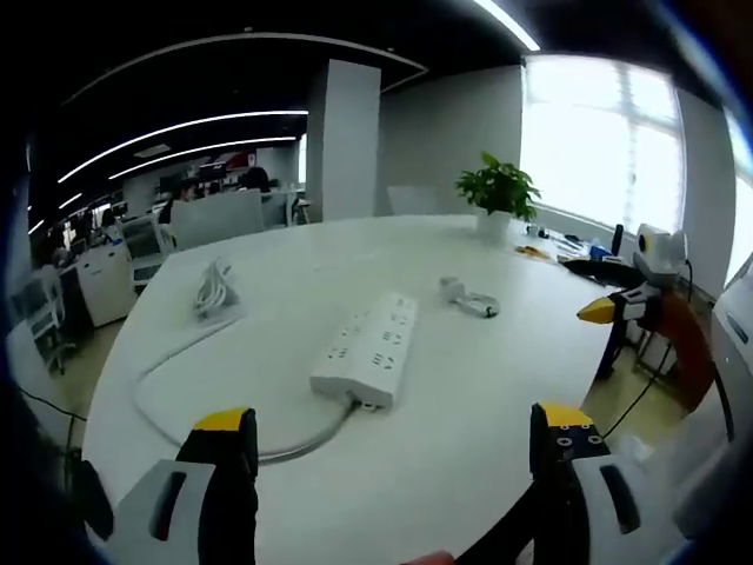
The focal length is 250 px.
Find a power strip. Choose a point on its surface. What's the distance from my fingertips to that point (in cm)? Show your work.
Where the fingertips would meet: at (382, 390), depth ≈ 12.4 cm
Power strip: at (361, 365), depth ≈ 25.0 cm
Forward = object depth - fingertip depth = 25.0 - 12.4 = 12.6 cm
Right of the fingertips ≈ -2.3 cm
Down from the fingertips ≈ 2.3 cm
Straight-line distance = sqrt(forward^2 + right^2 + down^2) = sqrt(12.6^2 + (-2.3)^2 + 2.3^2) = 13.0 cm
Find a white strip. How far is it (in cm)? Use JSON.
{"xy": [262, 140], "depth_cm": 401.6}
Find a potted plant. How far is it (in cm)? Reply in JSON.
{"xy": [498, 188], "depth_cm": 83.8}
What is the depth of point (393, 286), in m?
0.508
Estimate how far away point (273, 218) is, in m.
1.840
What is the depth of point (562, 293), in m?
0.505
